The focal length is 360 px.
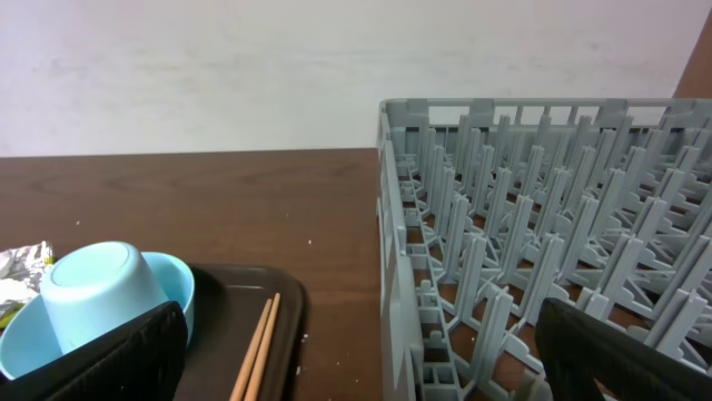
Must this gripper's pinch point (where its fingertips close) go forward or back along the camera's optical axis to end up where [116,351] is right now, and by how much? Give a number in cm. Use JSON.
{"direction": "back", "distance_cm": 2.6}

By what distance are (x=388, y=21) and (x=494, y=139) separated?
232 millimetres

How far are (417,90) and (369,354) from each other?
429 mm

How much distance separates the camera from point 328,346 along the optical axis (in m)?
0.283

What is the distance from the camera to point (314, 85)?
0.570 metres

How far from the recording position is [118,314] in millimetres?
227

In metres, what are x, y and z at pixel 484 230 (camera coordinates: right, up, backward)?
(0.139, -0.033, -0.380)

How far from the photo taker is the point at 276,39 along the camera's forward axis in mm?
535

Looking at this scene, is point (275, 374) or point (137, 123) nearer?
point (275, 374)

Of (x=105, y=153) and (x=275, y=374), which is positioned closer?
(x=275, y=374)

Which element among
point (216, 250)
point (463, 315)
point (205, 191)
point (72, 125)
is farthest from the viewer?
point (72, 125)

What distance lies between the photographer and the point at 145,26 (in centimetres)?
52.1

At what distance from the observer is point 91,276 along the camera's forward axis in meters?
0.227

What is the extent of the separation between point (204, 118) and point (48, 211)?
0.809 ft

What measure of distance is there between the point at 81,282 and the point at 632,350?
272 millimetres

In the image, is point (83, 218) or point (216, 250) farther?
point (83, 218)

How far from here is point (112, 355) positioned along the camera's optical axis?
68 millimetres

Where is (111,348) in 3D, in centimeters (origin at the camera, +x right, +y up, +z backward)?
(-4.6, -2.9, -6.8)

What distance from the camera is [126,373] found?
0.072 metres

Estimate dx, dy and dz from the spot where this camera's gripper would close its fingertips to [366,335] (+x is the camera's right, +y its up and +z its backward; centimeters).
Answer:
(1.1, -7.6, -19.7)

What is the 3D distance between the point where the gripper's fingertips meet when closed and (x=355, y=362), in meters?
0.197

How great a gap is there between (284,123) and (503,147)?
341 millimetres

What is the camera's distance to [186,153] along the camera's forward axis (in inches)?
23.93

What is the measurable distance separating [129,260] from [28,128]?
0.550 metres

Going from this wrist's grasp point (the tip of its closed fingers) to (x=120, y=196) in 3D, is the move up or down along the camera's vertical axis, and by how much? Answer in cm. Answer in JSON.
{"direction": "up", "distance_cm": 3.8}

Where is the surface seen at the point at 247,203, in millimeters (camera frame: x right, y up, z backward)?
(-137, -6, -469)

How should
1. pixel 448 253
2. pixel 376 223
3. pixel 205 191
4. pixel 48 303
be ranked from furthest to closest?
pixel 205 191 > pixel 376 223 > pixel 448 253 > pixel 48 303
